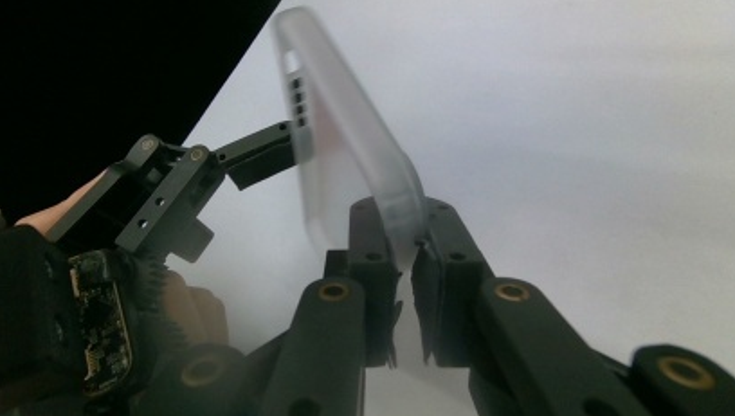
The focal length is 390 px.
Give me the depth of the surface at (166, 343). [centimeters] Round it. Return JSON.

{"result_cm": 15}

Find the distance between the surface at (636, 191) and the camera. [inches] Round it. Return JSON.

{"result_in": 7}

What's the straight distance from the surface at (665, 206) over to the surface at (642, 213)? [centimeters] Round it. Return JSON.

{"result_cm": 1}

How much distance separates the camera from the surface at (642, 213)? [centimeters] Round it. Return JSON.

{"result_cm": 18}

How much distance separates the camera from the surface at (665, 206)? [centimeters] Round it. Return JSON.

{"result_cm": 18}

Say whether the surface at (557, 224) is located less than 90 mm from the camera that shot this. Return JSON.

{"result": false}

